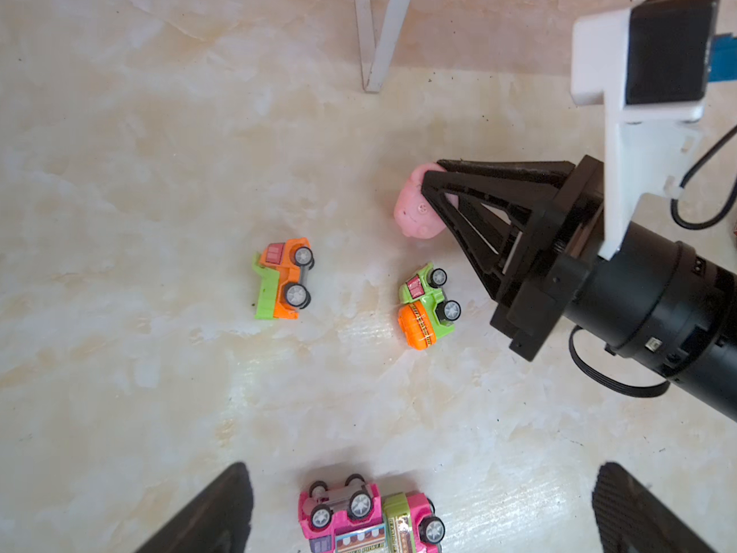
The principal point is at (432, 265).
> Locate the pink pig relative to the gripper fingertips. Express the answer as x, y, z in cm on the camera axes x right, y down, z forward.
(-0.9, -7.8, 15.5)
